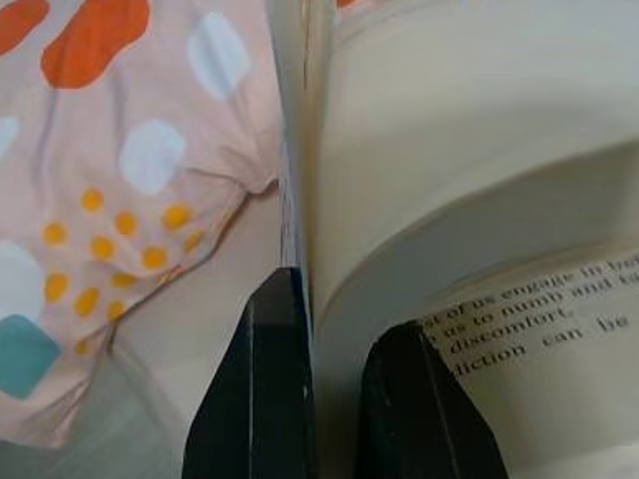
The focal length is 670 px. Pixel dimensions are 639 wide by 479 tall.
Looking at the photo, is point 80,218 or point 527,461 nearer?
point 527,461

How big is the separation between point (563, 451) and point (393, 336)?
59 millimetres

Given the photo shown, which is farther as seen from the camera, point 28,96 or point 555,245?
point 28,96

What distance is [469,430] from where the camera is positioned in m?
0.075

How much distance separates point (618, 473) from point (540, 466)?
0.041 ft

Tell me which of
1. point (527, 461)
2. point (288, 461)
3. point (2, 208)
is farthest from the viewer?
point (2, 208)

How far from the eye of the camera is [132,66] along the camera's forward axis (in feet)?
1.188

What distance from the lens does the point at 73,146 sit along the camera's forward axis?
35.5 cm

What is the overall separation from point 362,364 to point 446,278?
0.014m

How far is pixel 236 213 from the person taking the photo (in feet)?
1.366

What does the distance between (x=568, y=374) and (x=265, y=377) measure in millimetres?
70

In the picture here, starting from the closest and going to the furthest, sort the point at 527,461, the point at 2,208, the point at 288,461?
the point at 288,461, the point at 527,461, the point at 2,208

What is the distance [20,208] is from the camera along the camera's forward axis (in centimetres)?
35.2

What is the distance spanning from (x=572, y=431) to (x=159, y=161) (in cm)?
27.9

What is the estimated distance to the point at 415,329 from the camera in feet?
0.263

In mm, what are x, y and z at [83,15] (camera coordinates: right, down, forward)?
(-137, -130, 376)

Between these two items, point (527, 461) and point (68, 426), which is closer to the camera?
point (527, 461)

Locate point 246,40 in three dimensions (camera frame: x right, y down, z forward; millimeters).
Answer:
(-40, -110, 367)

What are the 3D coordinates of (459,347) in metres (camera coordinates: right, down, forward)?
(0.025, 0.019, 0.124)

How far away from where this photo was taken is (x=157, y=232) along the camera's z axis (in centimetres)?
36.6

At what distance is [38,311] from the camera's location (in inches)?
14.00

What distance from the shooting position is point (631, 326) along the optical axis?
0.124 metres
